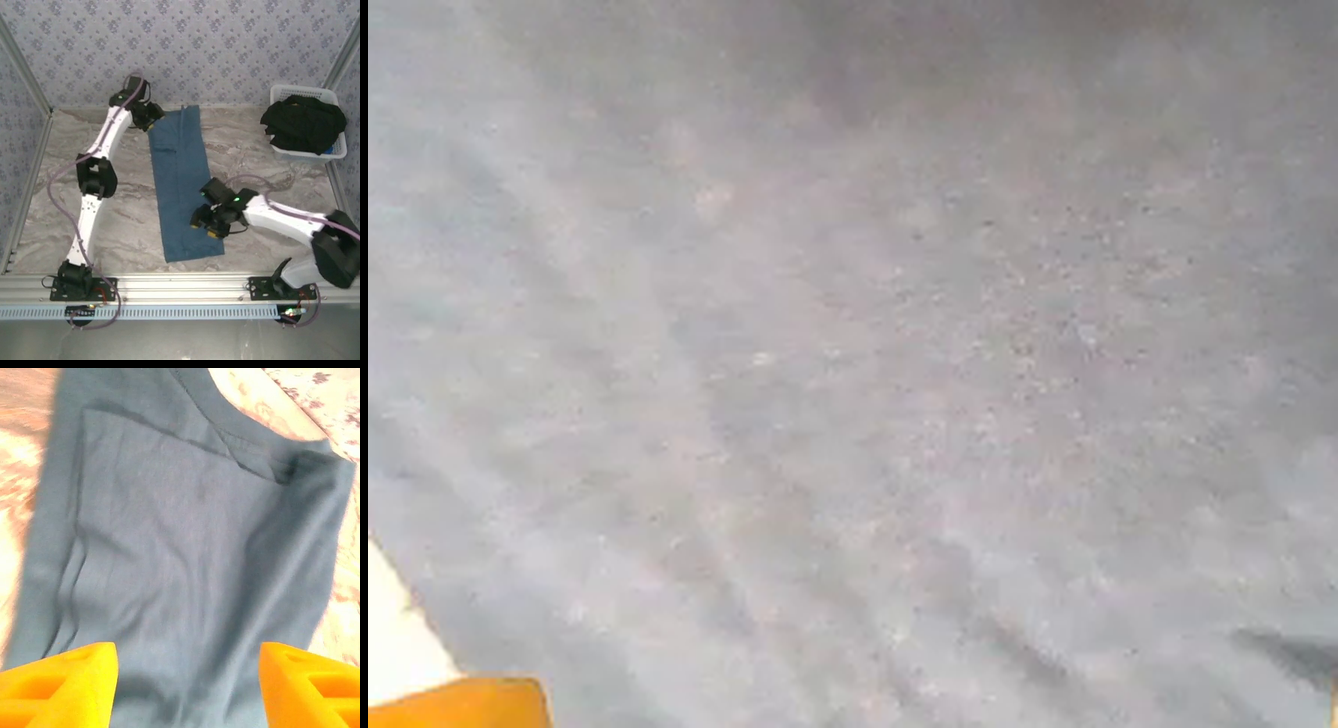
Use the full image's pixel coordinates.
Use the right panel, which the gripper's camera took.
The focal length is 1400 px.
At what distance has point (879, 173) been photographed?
139mm

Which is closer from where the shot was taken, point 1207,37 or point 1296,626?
point 1207,37

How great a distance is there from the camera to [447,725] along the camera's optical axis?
0.285 ft

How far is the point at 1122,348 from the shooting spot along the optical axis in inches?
5.42

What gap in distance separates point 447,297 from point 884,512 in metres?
0.063

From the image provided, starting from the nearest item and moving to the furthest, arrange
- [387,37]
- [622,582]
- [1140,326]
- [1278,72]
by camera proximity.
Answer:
[1278,72] → [1140,326] → [387,37] → [622,582]

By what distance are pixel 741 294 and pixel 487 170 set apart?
0.114ft

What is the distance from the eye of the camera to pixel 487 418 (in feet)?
0.632

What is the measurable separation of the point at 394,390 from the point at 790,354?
0.069 metres

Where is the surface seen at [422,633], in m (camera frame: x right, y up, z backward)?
(-0.069, -0.042, -0.233)

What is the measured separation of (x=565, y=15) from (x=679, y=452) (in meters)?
0.058

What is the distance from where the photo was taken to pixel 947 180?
0.445ft

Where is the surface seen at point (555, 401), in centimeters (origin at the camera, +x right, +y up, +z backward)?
(-3.8, -0.4, -18.3)

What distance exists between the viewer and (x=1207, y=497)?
144mm

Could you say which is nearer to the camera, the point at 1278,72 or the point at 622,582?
the point at 1278,72

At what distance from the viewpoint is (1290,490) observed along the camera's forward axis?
13.8 cm

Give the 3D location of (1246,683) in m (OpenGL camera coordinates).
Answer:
(0.044, -0.035, -0.156)

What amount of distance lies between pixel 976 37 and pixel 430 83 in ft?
0.229

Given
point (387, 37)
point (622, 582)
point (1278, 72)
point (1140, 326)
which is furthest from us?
point (622, 582)

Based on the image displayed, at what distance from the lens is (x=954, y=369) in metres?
0.149

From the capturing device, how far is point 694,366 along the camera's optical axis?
0.167 metres
